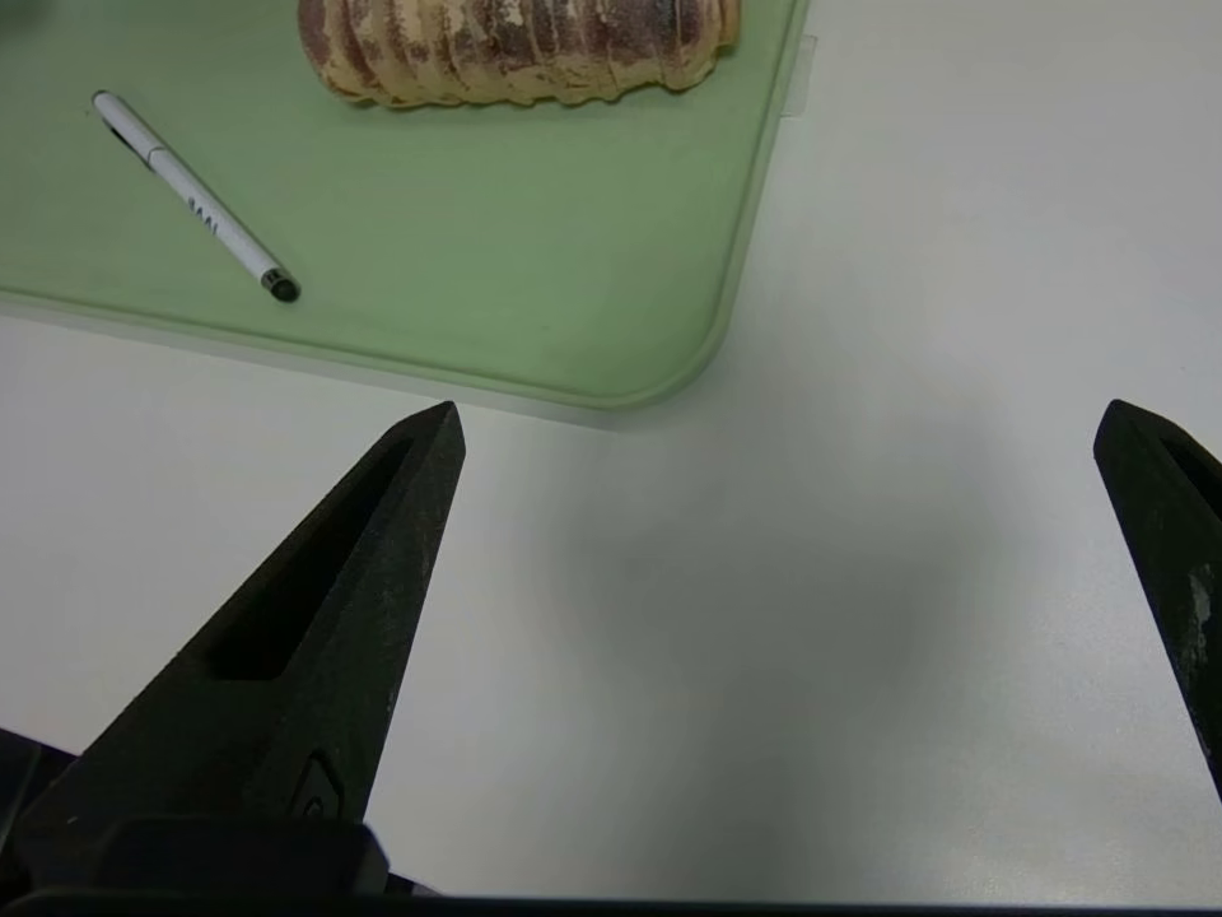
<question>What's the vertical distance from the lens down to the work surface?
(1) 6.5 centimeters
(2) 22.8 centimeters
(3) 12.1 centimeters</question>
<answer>2</answer>
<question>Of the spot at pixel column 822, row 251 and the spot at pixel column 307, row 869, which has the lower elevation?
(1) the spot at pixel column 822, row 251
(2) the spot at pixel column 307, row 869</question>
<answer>1</answer>
